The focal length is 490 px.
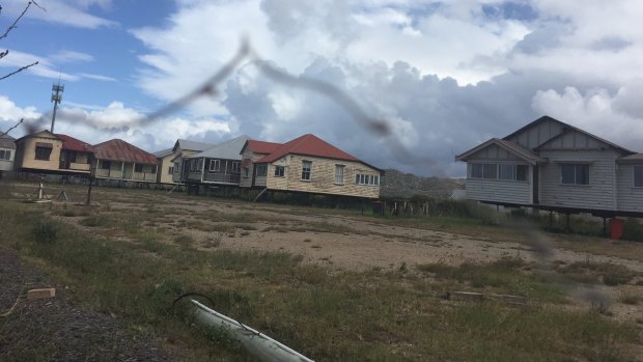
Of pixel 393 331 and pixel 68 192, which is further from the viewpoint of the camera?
pixel 68 192

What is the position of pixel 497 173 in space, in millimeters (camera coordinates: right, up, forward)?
(10908, 450, 30578)

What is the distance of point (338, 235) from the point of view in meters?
18.3

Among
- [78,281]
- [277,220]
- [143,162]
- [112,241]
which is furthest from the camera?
[143,162]

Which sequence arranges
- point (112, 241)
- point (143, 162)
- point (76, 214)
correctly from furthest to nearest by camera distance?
point (143, 162) → point (76, 214) → point (112, 241)

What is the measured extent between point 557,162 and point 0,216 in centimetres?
2819

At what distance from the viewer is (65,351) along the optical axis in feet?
15.3

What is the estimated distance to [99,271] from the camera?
28.7 ft

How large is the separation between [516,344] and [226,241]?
402 inches

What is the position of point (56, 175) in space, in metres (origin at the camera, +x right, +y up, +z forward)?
(-32.73, 0.64, 60.88)

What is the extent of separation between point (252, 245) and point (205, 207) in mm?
17698

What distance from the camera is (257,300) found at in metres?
6.92

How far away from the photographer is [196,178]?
176 feet

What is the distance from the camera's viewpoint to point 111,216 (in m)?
19.6

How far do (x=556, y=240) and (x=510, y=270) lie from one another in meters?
13.2

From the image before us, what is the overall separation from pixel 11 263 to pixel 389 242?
11829 millimetres

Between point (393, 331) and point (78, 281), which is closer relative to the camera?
point (393, 331)

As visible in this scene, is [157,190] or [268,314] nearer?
[268,314]

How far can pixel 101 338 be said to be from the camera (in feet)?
16.6

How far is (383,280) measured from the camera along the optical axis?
368 inches

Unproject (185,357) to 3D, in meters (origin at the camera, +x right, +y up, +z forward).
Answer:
(-1.35, -1.74, 4.87)

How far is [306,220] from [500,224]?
22.1 meters

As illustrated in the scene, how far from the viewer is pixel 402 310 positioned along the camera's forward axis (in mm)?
6855
